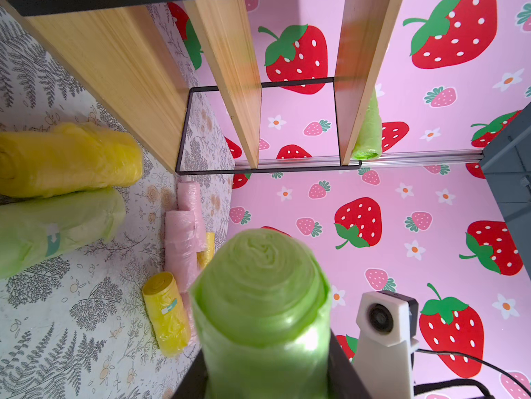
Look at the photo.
The maximum extent of the yellow roll seen at (167, 314) is roughly 13.1 cm.
The range from the camera to the yellow roll seen at (167, 314) is 36.7 cm.
The direct distance between the pink roll seen at (188, 188) and the plain green roll seen at (9, 237) works out to 29.4 cm.
